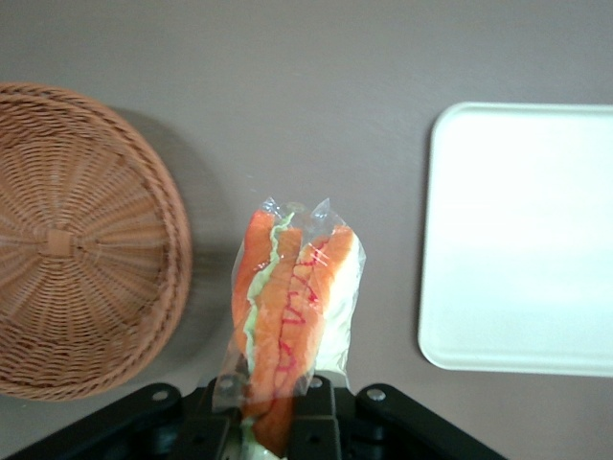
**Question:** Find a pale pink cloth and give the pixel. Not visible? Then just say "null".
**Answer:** null

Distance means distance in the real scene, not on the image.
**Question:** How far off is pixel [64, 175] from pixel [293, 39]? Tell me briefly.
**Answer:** It comes to 10.3 inches.

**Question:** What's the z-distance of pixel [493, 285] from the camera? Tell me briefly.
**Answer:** Somewhere near 14.8 inches.

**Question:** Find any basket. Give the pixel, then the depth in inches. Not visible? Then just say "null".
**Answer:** [76, 240], 14.5 inches

